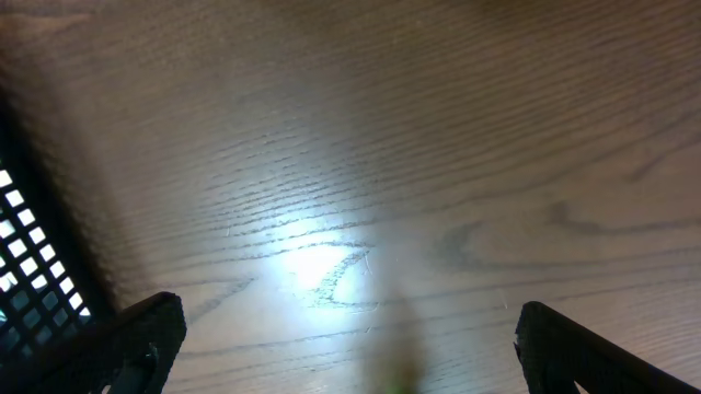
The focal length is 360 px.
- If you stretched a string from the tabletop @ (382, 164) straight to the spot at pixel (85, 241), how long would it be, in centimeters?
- Around 20.7 centimeters
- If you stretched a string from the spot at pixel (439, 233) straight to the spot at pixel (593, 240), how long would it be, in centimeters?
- Around 10.9 centimeters
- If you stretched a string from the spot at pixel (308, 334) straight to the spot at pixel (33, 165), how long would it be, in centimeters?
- Around 21.5 centimeters
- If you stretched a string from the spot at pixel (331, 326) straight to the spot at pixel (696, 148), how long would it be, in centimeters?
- Around 27.0 centimeters
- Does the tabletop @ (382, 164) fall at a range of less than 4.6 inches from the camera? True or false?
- False
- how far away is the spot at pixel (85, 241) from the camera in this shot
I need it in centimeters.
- Around 24.0 centimeters
